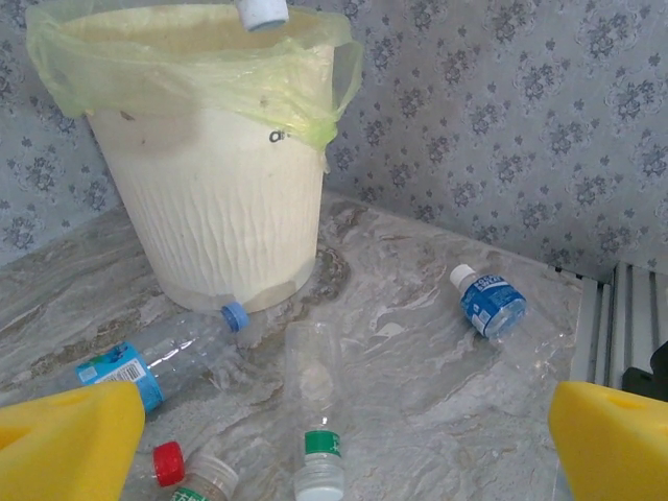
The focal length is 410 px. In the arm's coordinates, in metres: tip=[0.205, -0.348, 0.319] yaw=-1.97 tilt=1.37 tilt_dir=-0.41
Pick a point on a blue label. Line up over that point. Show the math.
Blue label: at (491, 292)
Spot straight below the gripper: below the picture
Offset right in the picture ≈ 0.175 m
Offset up in the picture ≈ 0.292 m
Picture right, in the arm's axes = (cos(yaw), sin(yaw)) = (cos(-1.97), sin(-1.97)) = (-0.389, -0.921)
Picture up, in the arm's axes = (-sin(yaw), cos(yaw)) = (0.921, -0.389)
Move = offset right * picture right + offset up * picture up = 0.175 * (-0.389, -0.921) + 0.292 * (0.921, -0.389) = (0.201, -0.275) m
Goal = tip + move = (0.205, -0.348) + (0.201, -0.275) = (0.406, -0.623) m
Distance to move = sqrt(0.201^2 + (-0.275)^2) = 0.341 m
Lined up before moving (within 0.02 m)? 0.341 >= 0.02, so no
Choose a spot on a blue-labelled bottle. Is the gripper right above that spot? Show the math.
Blue-labelled bottle: at (170, 352)
Spot straight below the gripper: below the picture
Offset right in the picture ≈ -0.161 m
Offset up in the picture ≈ 0.204 m
Picture right, in the arm's axes = (cos(yaw), sin(yaw)) = (cos(-1.97), sin(-1.97)) = (-0.389, -0.921)
Picture up, in the arm's axes = (-sin(yaw), cos(yaw)) = (0.921, -0.389)
Move = offset right * picture right + offset up * picture up = -0.161 * (-0.389, -0.921) + 0.204 * (0.921, -0.389) = (0.251, 0.069) m
Goal = tip + move = (0.205, -0.348) + (0.251, 0.069) = (0.456, -0.279) m
Distance to move = sqrt(0.251^2 + 0.069^2) = 0.260 m
Lined up (within 0.02 m)? 0.260 >= 0.02, so no
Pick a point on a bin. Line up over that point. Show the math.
Bin: at (214, 115)
Spot straight below the gripper: below the picture
Offset right in the picture ≈ -0.101 m
Offset up in the picture ≈ 0.269 m
Picture right, in the arm's axes = (cos(yaw), sin(yaw)) = (cos(-1.97), sin(-1.97)) = (-0.389, -0.921)
Picture up, in the arm's axes = (-sin(yaw), cos(yaw)) = (0.921, -0.389)
Move = offset right * picture right + offset up * picture up = -0.101 * (-0.389, -0.921) + 0.269 * (0.921, -0.389) = (0.287, -0.012) m
Goal = tip + move = (0.205, -0.348) + (0.287, -0.012) = (0.492, -0.360) m
Distance to move = sqrt(0.287^2 + (-0.012)^2) = 0.287 m
Lined up before moving (within 0.02 m)? 0.287 >= 0.02, so no
